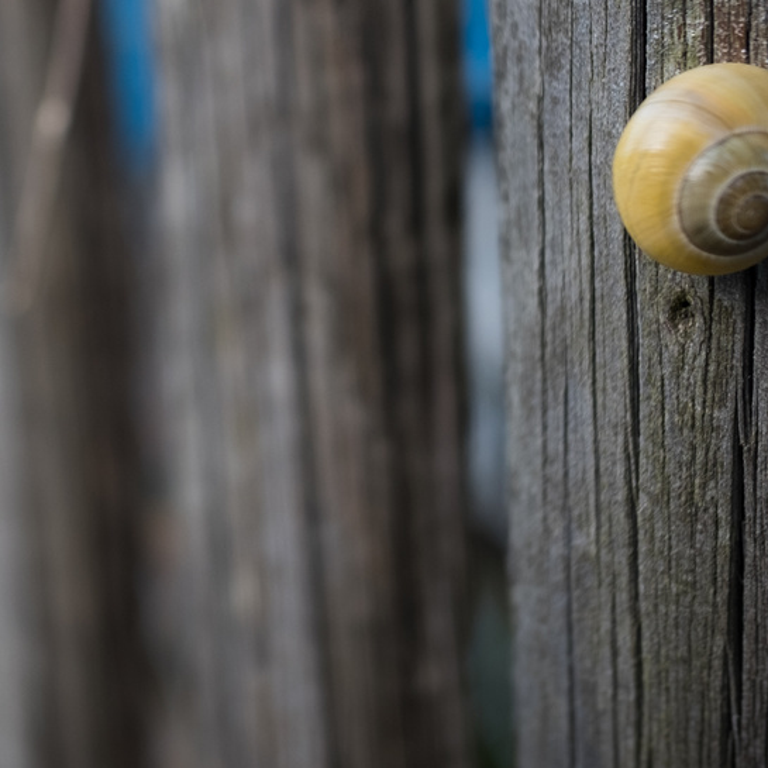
Q1. how far is it point 603,670 to the snail shell seen at 712,168
I need it in cm. Round it. Number only.
A1. 6

Q2. depth of point 603,670
I need it in cm. Round it. Number only.
A2. 21

Q3. In this photo, does the snail shell seen at 712,168 lie less than 10cm from the point the shot was taken from? Write 1 for yes and 0 for no.
A3. 0

Q4. Please report the distance between the lens and point 344,285. I need it in cm. Round it. Number only.
A4. 25

Q5. Report the point-to-point distance between point 344,285 and point 748,529. I need it in cm. Round it. Number only.
A5. 6

Q6. Find the distance between point 748,529 and the camera. I need it in cm. Round it. Number only.
A6. 20

Q7. Checking: how far is point 748,467 from my camera right now, in cm? Round it. Number only.
A7. 20

